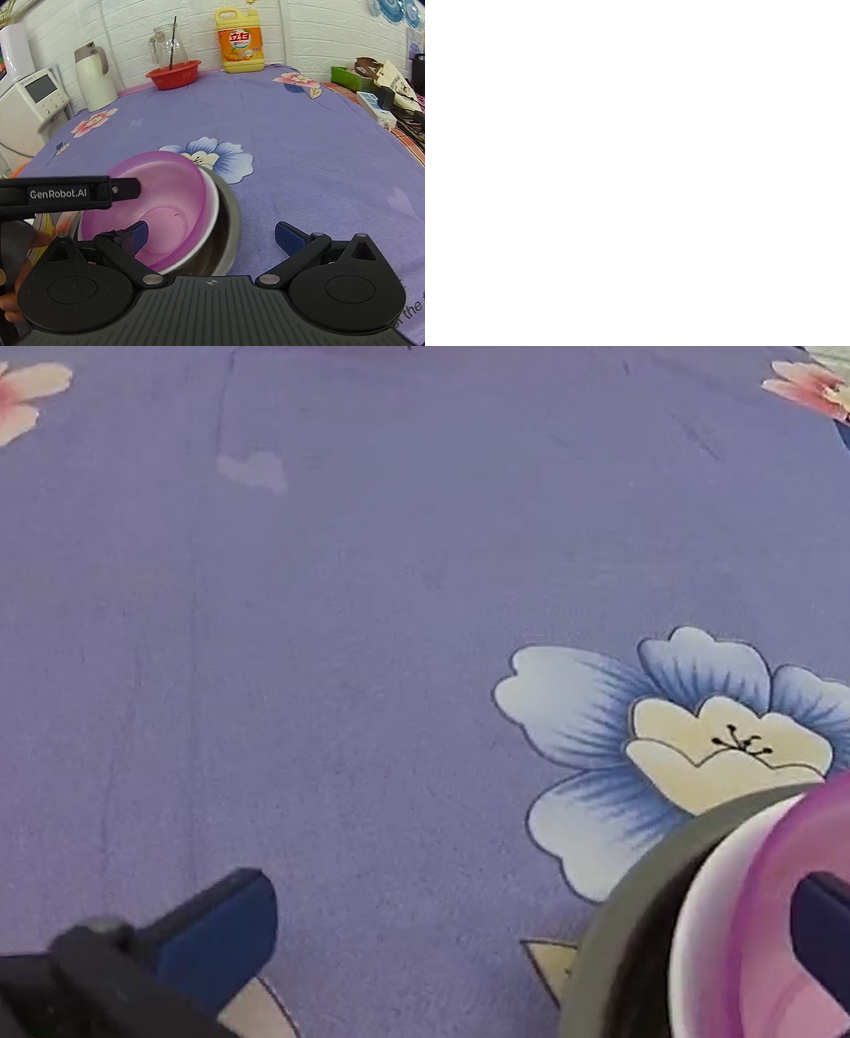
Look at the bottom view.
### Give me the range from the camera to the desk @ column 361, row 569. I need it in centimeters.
28.7 centimeters

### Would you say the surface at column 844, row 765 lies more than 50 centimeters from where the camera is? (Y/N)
N

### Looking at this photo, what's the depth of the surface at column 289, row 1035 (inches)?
6.2 inches

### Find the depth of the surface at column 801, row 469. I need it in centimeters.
39.1 centimeters

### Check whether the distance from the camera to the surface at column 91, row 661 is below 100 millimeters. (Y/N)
N

